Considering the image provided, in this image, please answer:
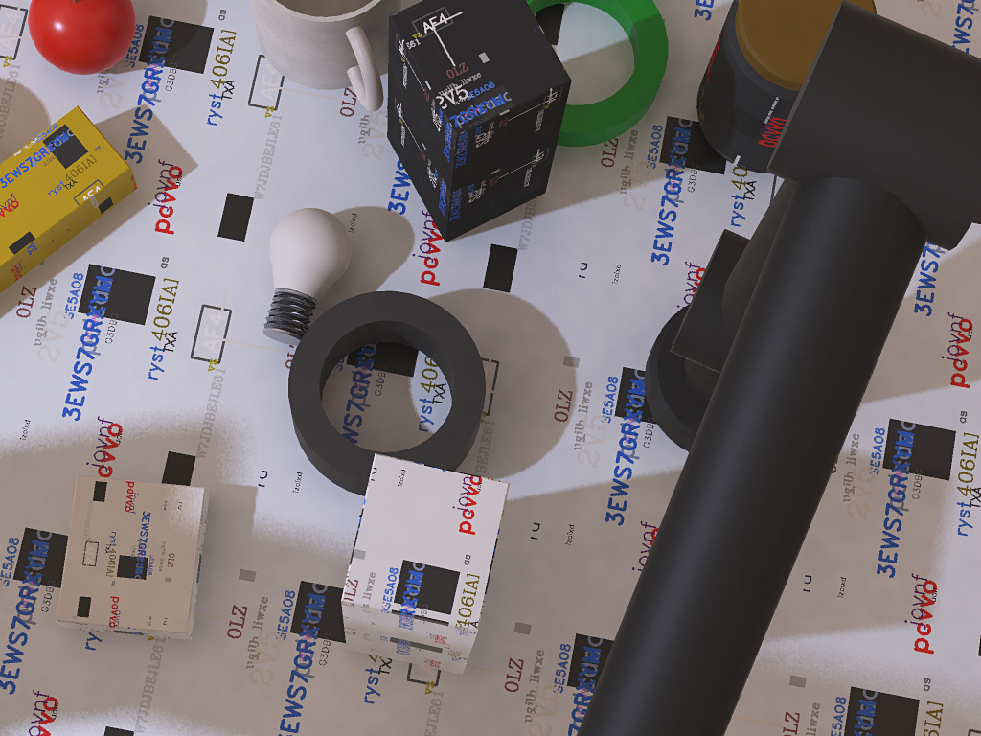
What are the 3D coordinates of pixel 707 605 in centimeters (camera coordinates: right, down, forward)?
(8.3, 9.1, 84.2)

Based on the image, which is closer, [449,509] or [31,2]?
[449,509]

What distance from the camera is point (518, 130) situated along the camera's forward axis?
3.845 feet

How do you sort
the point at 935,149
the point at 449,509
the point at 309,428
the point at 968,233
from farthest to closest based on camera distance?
the point at 968,233, the point at 309,428, the point at 449,509, the point at 935,149

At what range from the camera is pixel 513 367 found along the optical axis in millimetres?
1289

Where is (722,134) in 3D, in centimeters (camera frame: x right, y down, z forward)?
(13.7, -13.7, 129.4)

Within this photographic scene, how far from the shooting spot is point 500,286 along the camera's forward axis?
1.300 m

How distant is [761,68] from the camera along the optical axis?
3.913 feet

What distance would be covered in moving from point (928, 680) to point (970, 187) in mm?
518

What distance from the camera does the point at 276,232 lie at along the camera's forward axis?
126.4cm

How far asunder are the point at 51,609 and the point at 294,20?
0.359 meters

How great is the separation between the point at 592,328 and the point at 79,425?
0.303 m

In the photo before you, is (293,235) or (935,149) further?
(293,235)

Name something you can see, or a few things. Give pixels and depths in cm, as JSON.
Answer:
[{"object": "mug", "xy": [328, 42], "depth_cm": 125.3}]

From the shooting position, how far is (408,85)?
3.872 ft

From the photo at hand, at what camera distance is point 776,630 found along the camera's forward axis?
49.58 inches

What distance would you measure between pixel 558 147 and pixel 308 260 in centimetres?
17.6

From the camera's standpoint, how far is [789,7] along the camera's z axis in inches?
47.09
